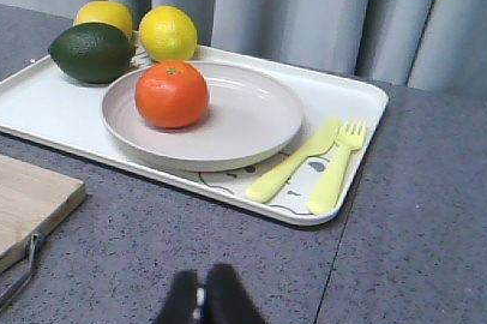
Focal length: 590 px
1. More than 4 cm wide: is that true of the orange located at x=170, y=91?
yes
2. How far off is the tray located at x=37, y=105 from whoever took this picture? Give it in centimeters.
Estimated at 61.3 cm.
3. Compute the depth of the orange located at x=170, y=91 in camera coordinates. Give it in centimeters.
I'd say 54.8 cm.
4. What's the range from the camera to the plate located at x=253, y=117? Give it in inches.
The depth is 24.1 in.
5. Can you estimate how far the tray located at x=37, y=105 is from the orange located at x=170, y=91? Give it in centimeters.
It's about 15.5 cm.
